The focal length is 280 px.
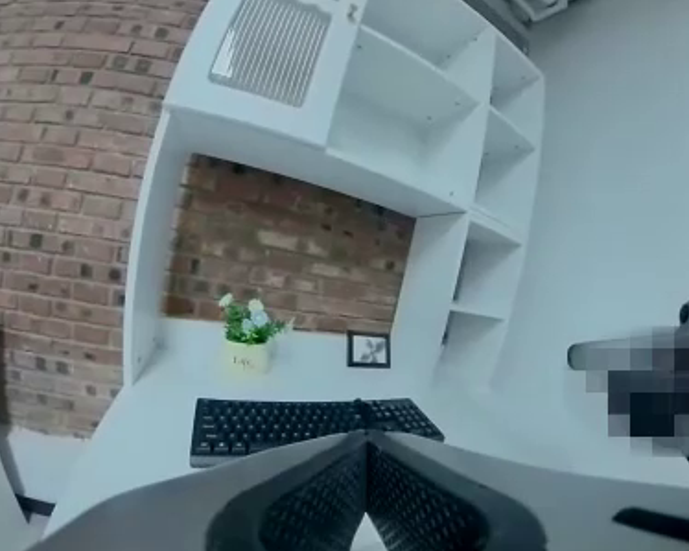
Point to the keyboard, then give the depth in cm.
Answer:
(308, 426), 40.9 cm

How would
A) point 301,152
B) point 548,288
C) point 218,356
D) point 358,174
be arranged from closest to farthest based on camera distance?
point 301,152, point 358,174, point 218,356, point 548,288

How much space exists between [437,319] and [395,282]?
0.934ft

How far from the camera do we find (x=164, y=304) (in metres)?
0.703

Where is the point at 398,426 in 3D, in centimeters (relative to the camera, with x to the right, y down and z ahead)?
(9.9, 27.9, 46.2)

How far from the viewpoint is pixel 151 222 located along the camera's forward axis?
46.8 cm

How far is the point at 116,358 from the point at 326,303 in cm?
65.6

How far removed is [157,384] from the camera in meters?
0.469

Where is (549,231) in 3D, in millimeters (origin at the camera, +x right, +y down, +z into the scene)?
(863, -200, 1001)

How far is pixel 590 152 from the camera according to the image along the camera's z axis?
85.7 centimetres

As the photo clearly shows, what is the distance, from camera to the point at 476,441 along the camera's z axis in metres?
0.499

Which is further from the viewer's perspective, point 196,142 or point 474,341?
point 474,341

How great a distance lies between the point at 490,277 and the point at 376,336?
43.8 centimetres

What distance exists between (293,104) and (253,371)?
22.35 inches

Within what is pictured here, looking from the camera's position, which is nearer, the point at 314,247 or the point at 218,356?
the point at 218,356

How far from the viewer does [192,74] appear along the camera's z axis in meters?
0.398

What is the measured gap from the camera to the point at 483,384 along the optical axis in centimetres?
81.3

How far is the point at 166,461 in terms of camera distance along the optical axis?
293 millimetres
